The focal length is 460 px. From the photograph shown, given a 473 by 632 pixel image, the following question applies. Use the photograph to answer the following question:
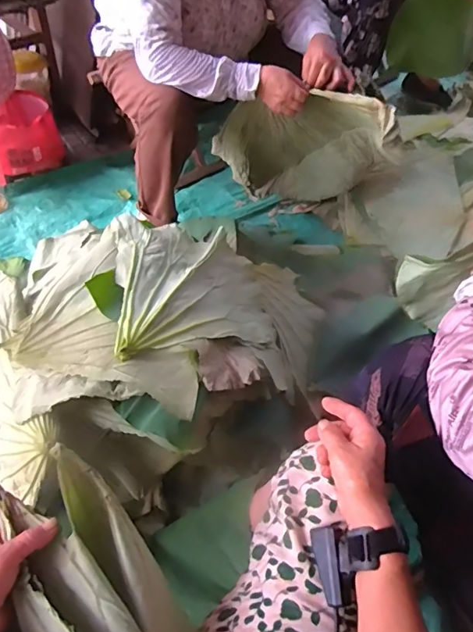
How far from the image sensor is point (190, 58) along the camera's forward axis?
86.0cm

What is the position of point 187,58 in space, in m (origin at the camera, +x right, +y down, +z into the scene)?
(-0.092, -0.487, 0.859)

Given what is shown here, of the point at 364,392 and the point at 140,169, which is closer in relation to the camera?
the point at 364,392

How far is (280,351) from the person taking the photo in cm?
87.4

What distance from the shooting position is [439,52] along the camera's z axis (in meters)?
1.32

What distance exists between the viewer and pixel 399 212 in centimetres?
129.9

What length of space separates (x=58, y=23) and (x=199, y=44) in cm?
63.6

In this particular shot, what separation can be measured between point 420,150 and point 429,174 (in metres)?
0.10

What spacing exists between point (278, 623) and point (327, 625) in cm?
4.8

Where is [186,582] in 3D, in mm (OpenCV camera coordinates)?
(-84, 453, 787)

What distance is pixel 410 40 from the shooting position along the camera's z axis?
129.6cm

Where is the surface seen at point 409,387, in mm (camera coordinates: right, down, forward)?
(221, 91, 589)

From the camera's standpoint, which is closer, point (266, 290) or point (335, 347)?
point (266, 290)

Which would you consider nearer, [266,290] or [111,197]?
[266,290]

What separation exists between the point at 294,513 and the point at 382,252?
0.87 m

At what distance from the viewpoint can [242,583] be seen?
1.669ft

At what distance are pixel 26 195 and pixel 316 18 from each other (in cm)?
87.4

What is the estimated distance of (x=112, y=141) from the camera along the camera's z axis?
143.3 cm

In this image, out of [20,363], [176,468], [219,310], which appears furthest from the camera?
[176,468]

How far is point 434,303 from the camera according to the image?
772mm

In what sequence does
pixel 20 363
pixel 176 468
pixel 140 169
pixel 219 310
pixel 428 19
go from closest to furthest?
pixel 20 363 → pixel 219 310 → pixel 176 468 → pixel 140 169 → pixel 428 19

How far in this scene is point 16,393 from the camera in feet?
2.21

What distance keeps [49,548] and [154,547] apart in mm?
404
